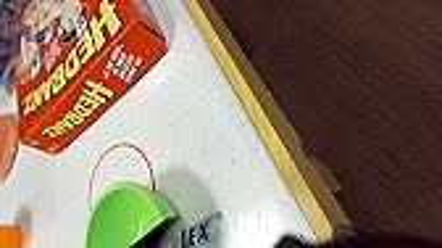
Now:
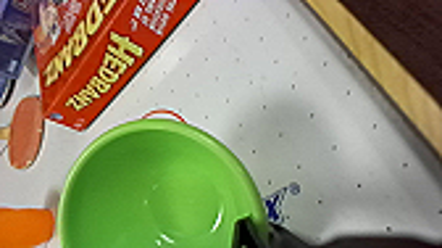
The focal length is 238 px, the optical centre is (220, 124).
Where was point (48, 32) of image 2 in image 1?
[29, 66]
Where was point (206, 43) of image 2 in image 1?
[164, 94]
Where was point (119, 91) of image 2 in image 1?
[92, 122]
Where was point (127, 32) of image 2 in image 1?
[101, 79]
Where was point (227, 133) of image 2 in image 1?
[176, 169]
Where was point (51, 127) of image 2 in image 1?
[25, 150]
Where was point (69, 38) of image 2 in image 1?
[48, 76]
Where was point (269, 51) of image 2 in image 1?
[208, 109]
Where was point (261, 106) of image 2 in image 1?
[201, 151]
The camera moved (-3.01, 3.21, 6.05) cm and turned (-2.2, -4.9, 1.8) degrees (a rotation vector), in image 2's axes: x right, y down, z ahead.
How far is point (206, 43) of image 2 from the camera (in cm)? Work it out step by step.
Same point in image 1: (164, 94)
Lens distortion: small
With the camera's turn undone = (164, 94) rotated by (2.2, 4.9, -1.8) degrees = (184, 87)
Shift in y = 87 - 43 = 44 px
Pixels from centre = 87 - 124 = -37 px
Depth = (focal length * move down - pixels from centre * move ahead) / shift = (238 * 3.21 - (-37) * 6.05) / 44 = (763.98 - (-223.85)) / 44 = 987.83 / 44 = 22.5 cm
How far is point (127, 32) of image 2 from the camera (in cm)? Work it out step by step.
Same point in image 1: (101, 79)
Lens distortion: small
With the camera's turn undone = (101, 79) rotated by (2.2, 4.9, -1.8) degrees = (123, 75)
Shift in y = 75 - 32 = 43 px
Pixels from centre = 75 - 124 = -49 px
Depth = (focal length * move down - pixels from centre * move ahead) / shift = (238 * 3.21 - (-49) * 6.05) / 43 = (763.98 - (-296.45)) / 43 = 1060.43 / 43 = 24.7 cm
